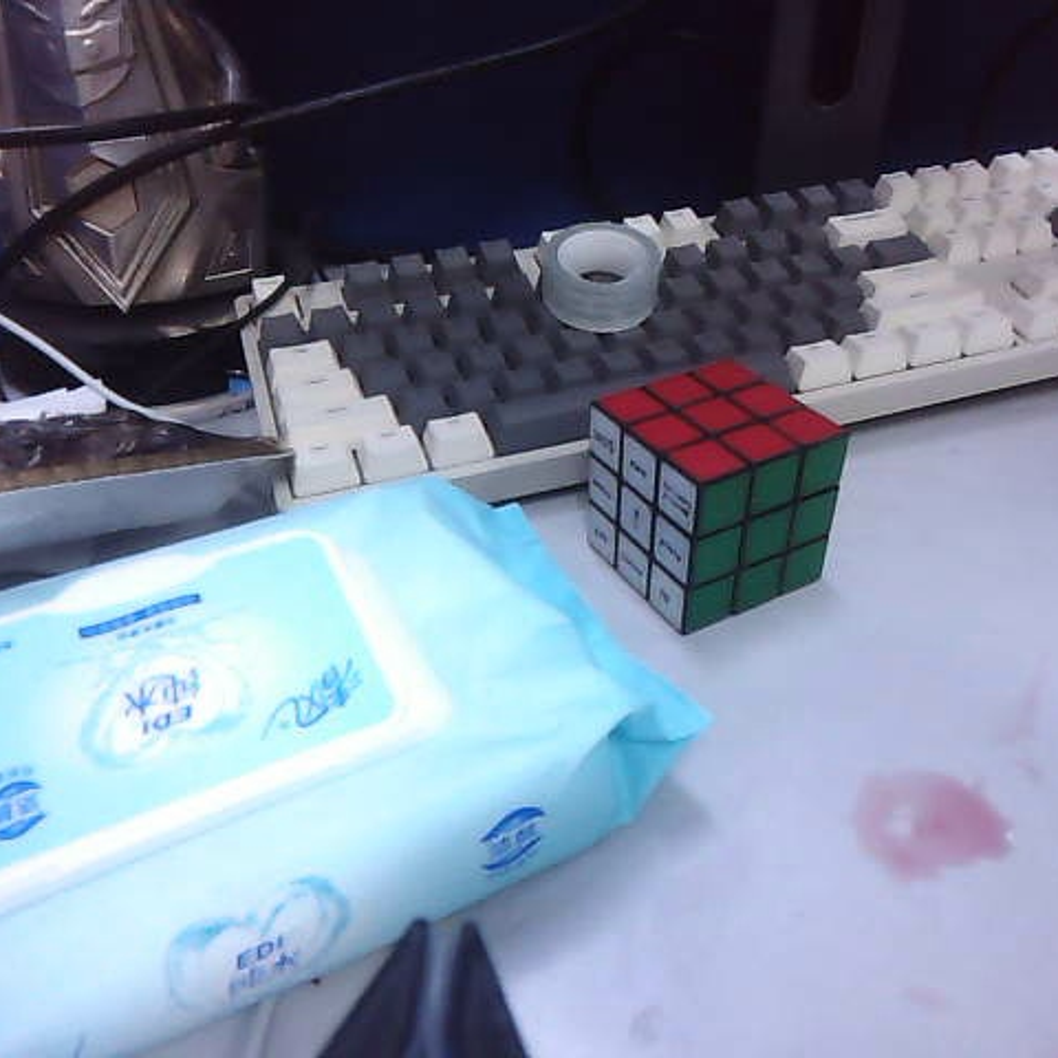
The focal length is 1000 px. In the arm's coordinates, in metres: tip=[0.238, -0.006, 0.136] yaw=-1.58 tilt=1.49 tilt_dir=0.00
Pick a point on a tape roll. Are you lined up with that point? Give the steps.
Tape roll: at (600, 278)
Where the gripper would land if lowered straight down: below the image
Error right in the image ~ 0.026 m
Error up in the image ~ 0.342 m
Image right, in the arm's axes = (cos(yaw), sin(yaw)) = (cos(-1.58), sin(-1.58)) = (-0.009, -1.000)
Image up, in the arm's axes = (-sin(yaw), cos(yaw)) = (1.000, -0.009)
Move = error right * image right + error up * image up = 0.026 * (-0.009, -1.000) + 0.342 * (1.000, -0.009) = (0.342, -0.029) m
Goal = tip + move = (0.238, -0.006) + (0.342, -0.029) = (0.580, -0.035) m
Distance to move = sqrt(0.342**2 + (-0.029)**2) = 0.343 m
Lined up (within 0.02 m)? 0.343 >= 0.02, so no
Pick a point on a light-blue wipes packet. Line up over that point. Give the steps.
Light-blue wipes packet: at (192, 750)
Where the gripper would land if lowered straight down: below the image
Error right in the image ~ -0.067 m
Error up in the image ~ 0.088 m
Image right, in the arm's axes = (cos(yaw), sin(yaw)) = (cos(-1.58), sin(-1.58)) = (-0.009, -1.000)
Image up, in the arm's axes = (-sin(yaw), cos(yaw)) = (1.000, -0.009)
Move = error right * image right + error up * image up = -0.067 * (-0.009, -1.000) + 0.088 * (1.000, -0.009) = (0.089, 0.066) m
Goal = tip + move = (0.238, -0.006) + (0.089, 0.066) = (0.327, 0.060) m
Distance to move = sqrt(0.089**2 + 0.066**2) = 0.111 m
Lined up before the move (within 0.02 m)? 0.111 >= 0.02, so no
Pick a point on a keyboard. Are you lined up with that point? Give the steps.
Keyboard: at (765, 309)
Where the gripper would land if lowered straight down: below the image
Error right in the image ~ 0.091 m
Error up in the image ~ 0.324 m
Image right, in the arm's axes = (cos(yaw), sin(yaw)) = (cos(-1.58), sin(-1.58)) = (-0.009, -1.000)
Image up, in the arm's axes = (-sin(yaw), cos(yaw)) = (1.000, -0.009)
Move = error right * image right + error up * image up = 0.091 * (-0.009, -1.000) + 0.324 * (1.000, -0.009) = (0.323, -0.094) m
Goal = tip + move = (0.238, -0.006) + (0.323, -0.094) = (0.561, -0.100) m
Distance to move = sqrt(0.323**2 + (-0.094)**2) = 0.336 m
Lined up (within 0.02 m)? 0.336 >= 0.02, so no
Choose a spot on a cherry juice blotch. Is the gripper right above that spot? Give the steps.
Cherry juice blotch: at (933, 821)
Where the gripper would land if lowered straight down: below the image
Error right in the image ~ 0.100 m
Error up in the image ~ 0.115 m
Image right, in the arm's axes = (cos(yaw), sin(yaw)) = (cos(-1.58), sin(-1.58)) = (-0.009, -1.000)
Image up, in the arm's axes = (-sin(yaw), cos(yaw)) = (1.000, -0.009)
Move = error right * image right + error up * image up = 0.100 * (-0.009, -1.000) + 0.115 * (1.000, -0.009) = (0.114, -0.101) m
Goal = tip + move = (0.238, -0.006) + (0.114, -0.101) = (0.352, -0.107) m
Distance to move = sqrt(0.114**2 + (-0.101)**2) = 0.152 m
Lined up (within 0.02 m)? 0.152 >= 0.02, so no
